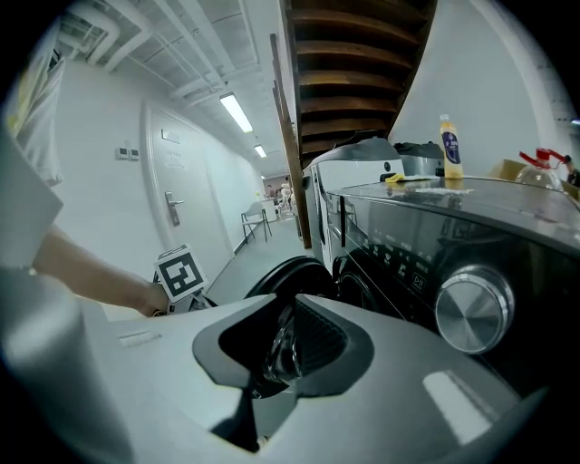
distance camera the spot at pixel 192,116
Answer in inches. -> Approximately 52.3 in
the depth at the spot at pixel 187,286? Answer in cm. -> Approximately 16.4 cm
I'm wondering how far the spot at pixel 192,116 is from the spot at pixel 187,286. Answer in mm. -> Approximately 2339 mm
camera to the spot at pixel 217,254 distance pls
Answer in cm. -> Approximately 170.5 cm
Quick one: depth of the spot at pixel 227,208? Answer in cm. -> Approximately 215.9 cm
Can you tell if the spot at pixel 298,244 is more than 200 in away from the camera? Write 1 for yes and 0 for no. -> 0
